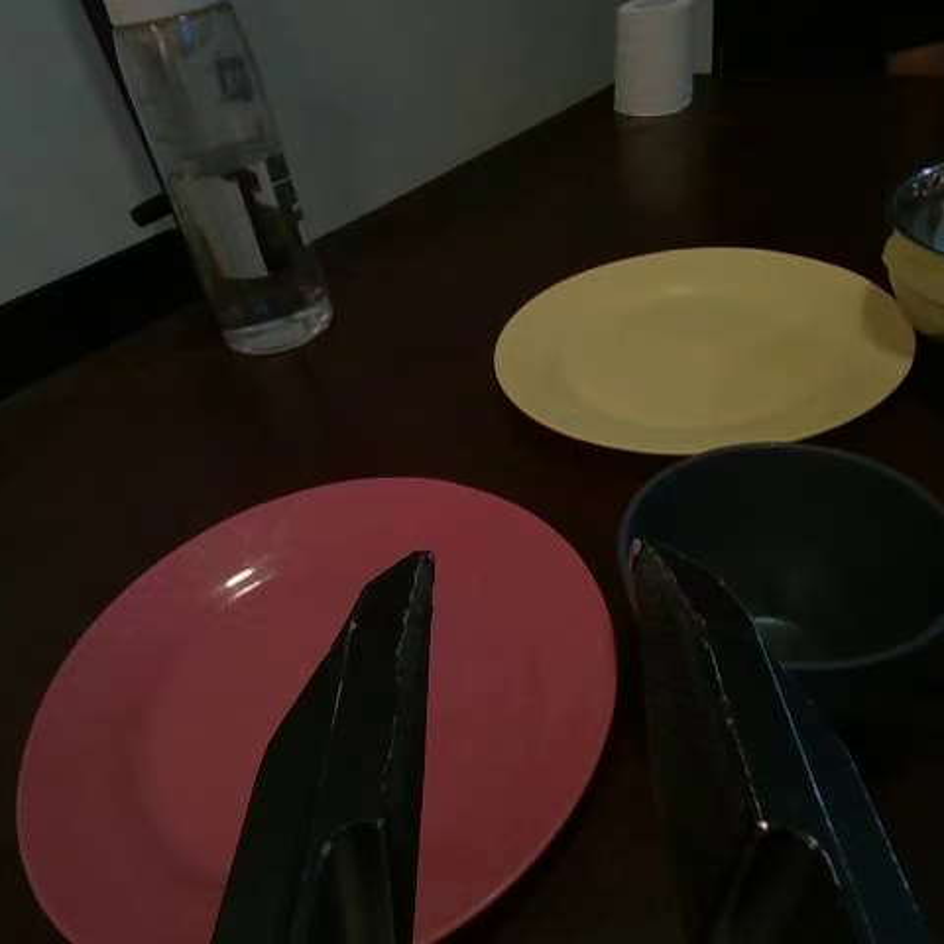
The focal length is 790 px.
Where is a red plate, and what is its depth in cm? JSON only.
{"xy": [170, 697], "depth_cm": 28.5}
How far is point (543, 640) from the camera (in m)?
0.27
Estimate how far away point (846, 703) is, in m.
0.20
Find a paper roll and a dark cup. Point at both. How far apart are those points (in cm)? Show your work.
Paper roll: pixel (646, 73), depth ≈ 74.9 cm
Dark cup: pixel (846, 565), depth ≈ 25.4 cm
Offset across the image ≈ 40.4 cm
Depth offset = 74.9 - 25.4 = 49.5 cm
Total distance = √(offset across the image² + depth offset²) = √(40.4² + 49.5²) = 63.9 cm
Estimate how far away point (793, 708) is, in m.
0.07
